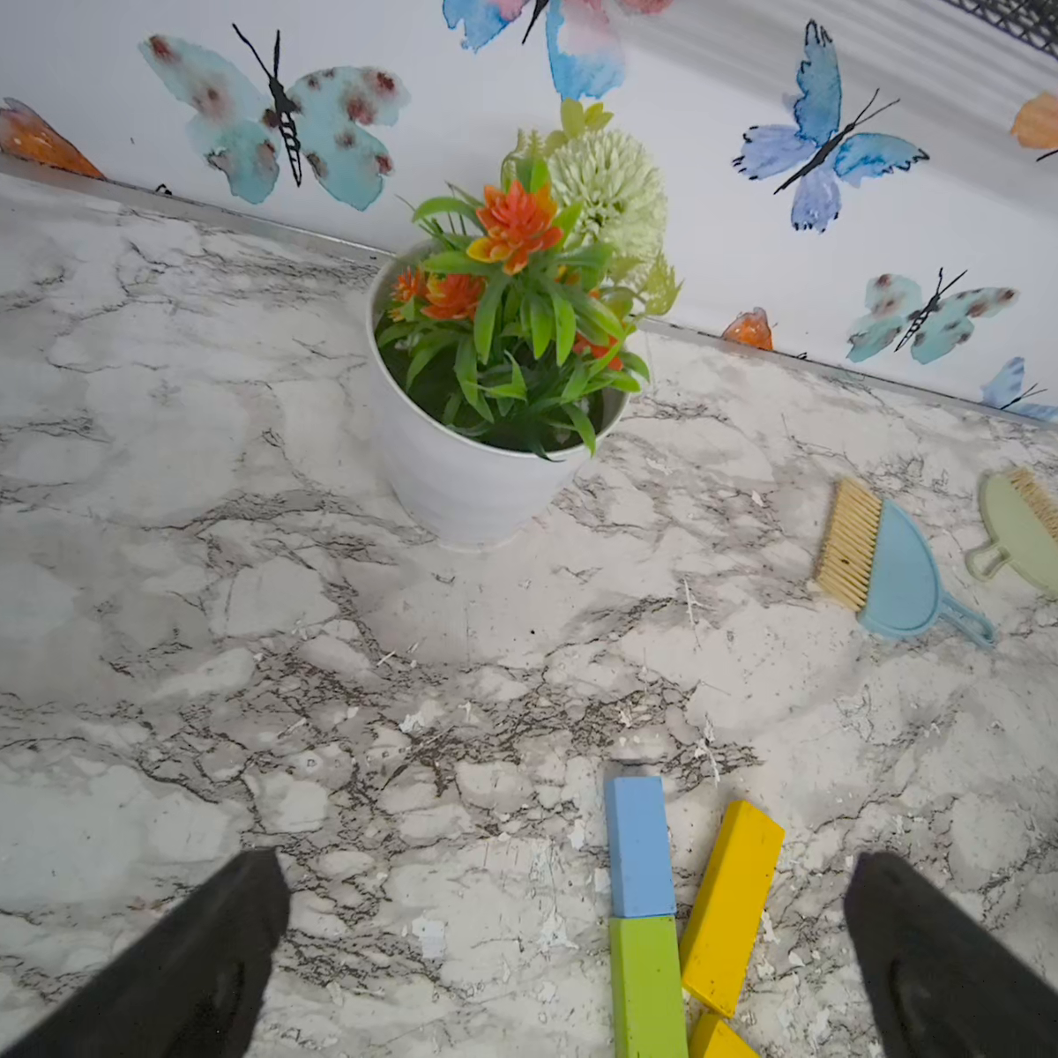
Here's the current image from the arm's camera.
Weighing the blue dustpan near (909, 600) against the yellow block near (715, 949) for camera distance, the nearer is the yellow block.
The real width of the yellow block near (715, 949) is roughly 3.5 cm.
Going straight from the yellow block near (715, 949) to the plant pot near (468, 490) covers 24.1 cm.
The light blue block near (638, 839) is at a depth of 30.1 cm.
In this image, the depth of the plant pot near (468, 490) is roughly 28.2 cm.
